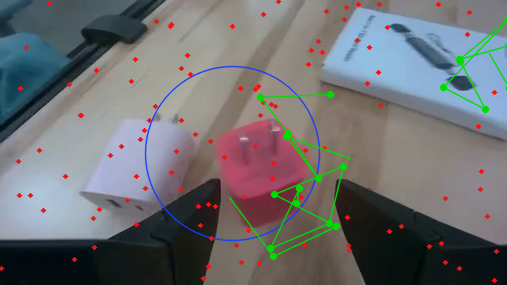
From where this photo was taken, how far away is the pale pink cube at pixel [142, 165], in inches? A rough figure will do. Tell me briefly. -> About 5 in from the camera.
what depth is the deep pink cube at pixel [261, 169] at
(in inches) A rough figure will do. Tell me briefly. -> That's 4 in.
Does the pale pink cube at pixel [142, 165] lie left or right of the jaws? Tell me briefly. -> Left, no doubt.
